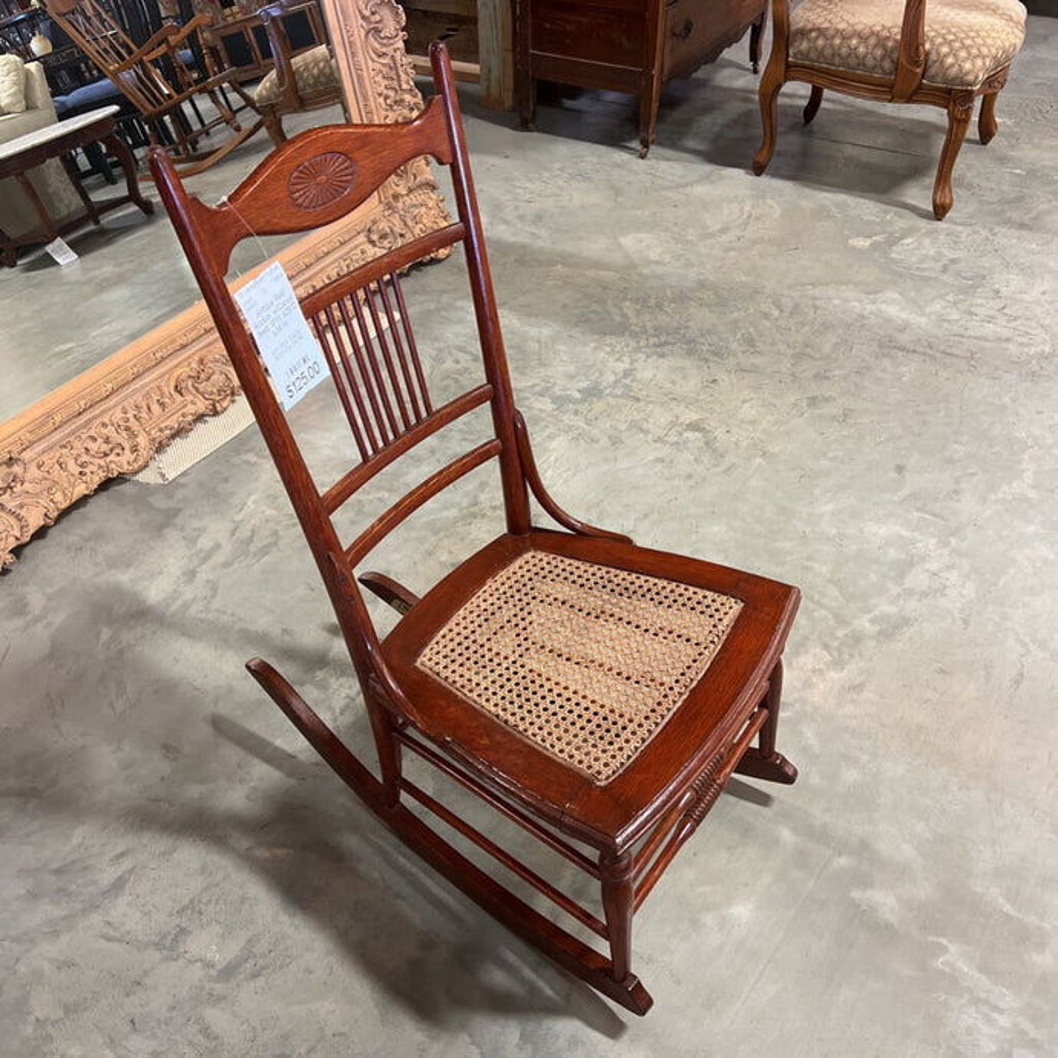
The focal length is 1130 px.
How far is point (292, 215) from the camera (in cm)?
106.8
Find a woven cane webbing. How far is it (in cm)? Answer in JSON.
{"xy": [581, 655], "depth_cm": 122.0}
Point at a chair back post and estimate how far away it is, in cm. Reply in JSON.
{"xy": [272, 428], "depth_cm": 107.4}
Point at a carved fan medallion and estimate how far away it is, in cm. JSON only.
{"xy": [321, 180], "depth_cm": 107.9}
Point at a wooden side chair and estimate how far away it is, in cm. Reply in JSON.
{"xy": [526, 611], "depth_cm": 128.3}
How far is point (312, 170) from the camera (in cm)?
107.0
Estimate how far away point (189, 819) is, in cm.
148.1
